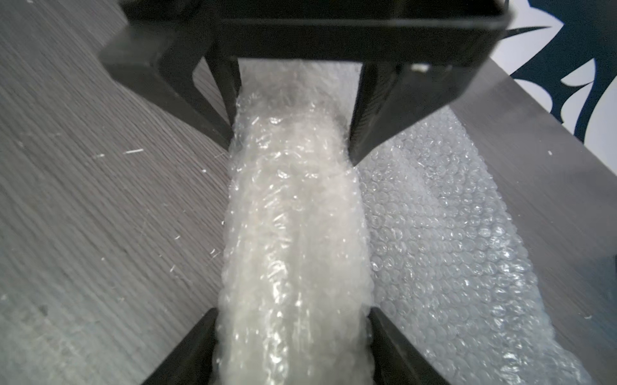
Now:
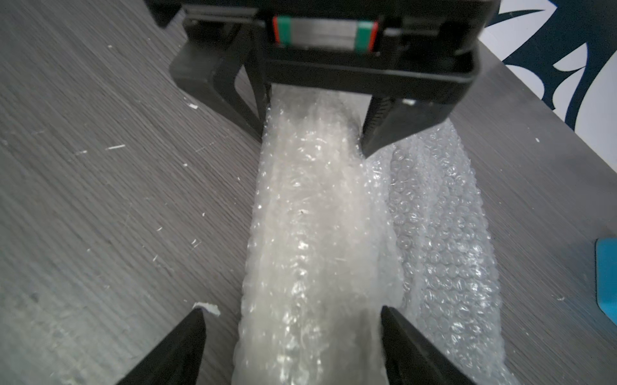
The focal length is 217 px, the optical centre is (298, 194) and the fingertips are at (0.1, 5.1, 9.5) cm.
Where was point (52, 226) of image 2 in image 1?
[66, 233]
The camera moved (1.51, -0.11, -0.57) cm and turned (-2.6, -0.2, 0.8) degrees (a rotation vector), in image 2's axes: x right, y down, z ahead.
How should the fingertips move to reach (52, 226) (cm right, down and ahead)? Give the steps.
Same point in image 1: (66, 233)
Lens distortion: small
Without the rotation = (66, 233) rotated by (2.6, 0.2, -0.8) degrees = (70, 226)
Shift in x = 70 - 52 = 18 px
Pixels from centre = 70 - 298 = -228 px
Depth = (focal length * move right - pixels from centre * move ahead) / shift = (217 * 1.51 - (-228) * (-0.57)) / 18 = (327.67 - 129.96) / 18 = 197.71 / 18 = 11.0 cm
Right of the camera = (x - centre x) * depth / focal length = (52 - 298) * 11.0 / 217 = -12.5 cm
Down from the camera = (y - centre y) * depth / focal length = (226 - 194) * 11.0 / 217 = 1.6 cm
Offset = (right, down, depth) - fingertips = (-12.5, 1.6, 11.0) - (0.1, 5.1, 9.5) = (-12.6, -3.5, 1.5) cm
Is that point where the fingertips would close? no
